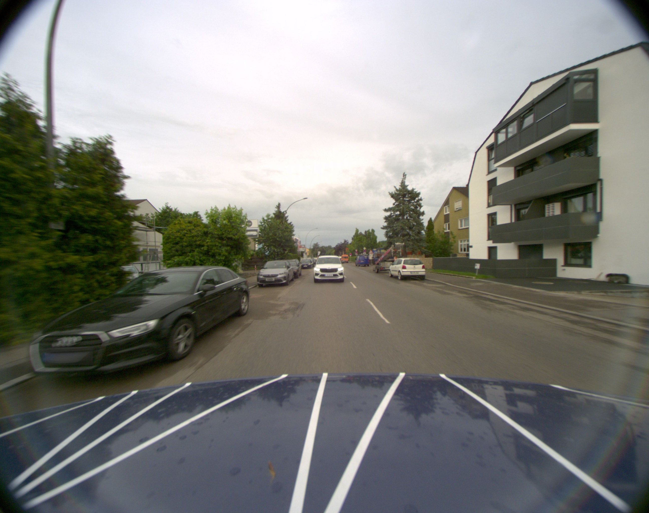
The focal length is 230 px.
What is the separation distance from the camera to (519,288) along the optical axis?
1043cm

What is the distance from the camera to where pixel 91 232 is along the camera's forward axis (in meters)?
5.40

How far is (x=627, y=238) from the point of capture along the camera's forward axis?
10.6m

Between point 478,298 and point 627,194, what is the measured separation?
9.33m

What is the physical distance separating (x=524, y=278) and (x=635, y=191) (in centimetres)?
577

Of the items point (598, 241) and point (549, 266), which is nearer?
point (598, 241)

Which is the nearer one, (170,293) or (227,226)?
(170,293)

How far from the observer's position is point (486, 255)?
19.8 meters

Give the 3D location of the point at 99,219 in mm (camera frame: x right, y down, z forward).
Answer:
(-5471, -951, 5516)

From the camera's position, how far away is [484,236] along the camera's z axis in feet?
65.5

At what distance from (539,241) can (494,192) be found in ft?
16.7

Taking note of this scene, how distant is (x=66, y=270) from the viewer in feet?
16.3

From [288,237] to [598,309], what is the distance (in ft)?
88.1

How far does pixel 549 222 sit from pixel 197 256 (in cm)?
1957

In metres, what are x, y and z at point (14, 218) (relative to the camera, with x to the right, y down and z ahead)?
(-5.86, -0.76, 4.29)

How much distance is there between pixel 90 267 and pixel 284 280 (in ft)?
25.2

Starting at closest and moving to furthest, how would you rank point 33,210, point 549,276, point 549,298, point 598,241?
point 33,210
point 549,298
point 598,241
point 549,276

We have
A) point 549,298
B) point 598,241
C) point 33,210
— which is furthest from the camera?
point 598,241

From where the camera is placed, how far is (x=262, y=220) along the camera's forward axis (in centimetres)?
3105

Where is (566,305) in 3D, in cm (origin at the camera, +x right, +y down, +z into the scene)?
(768, 147, 726)

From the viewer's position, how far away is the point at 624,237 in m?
10.7

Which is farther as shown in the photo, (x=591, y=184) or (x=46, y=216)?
(x=591, y=184)

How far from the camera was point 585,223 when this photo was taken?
38.2 ft
